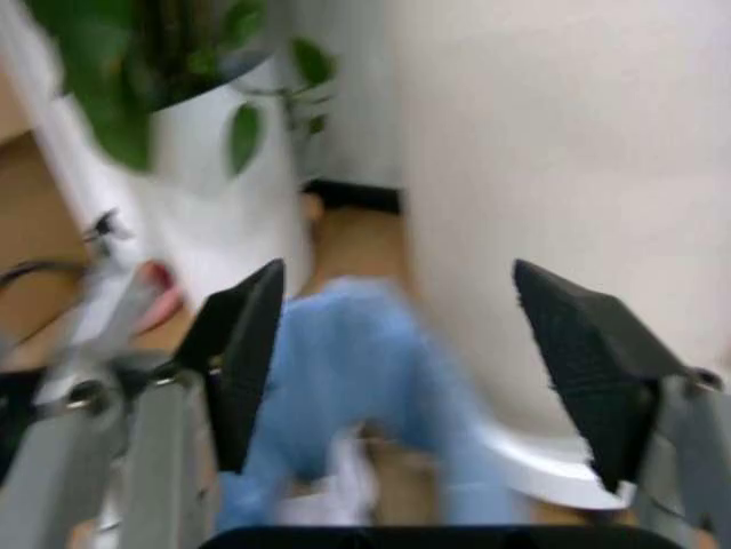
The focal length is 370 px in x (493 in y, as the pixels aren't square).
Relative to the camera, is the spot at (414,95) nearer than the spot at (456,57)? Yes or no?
no

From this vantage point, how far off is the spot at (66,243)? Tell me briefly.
Somewhere near 115.5 cm.

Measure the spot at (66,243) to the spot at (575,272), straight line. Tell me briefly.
Approximately 140.1 cm.

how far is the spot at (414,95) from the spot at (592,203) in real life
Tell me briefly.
About 18.3 cm.

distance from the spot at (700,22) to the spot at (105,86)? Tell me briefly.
~67.6 cm

